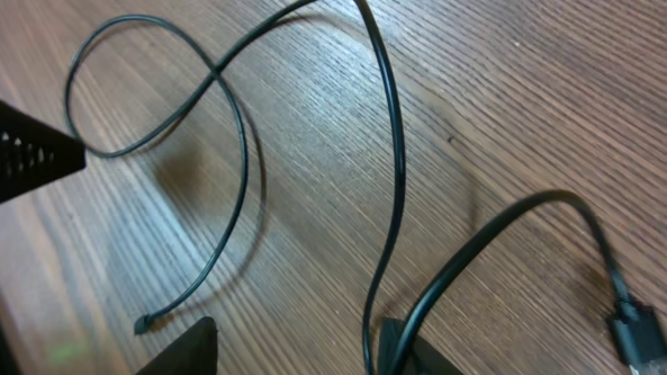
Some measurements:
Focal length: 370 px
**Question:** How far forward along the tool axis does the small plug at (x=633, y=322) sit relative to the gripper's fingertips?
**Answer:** 1.0 in

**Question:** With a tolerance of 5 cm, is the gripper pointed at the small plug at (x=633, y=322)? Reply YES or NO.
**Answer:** NO

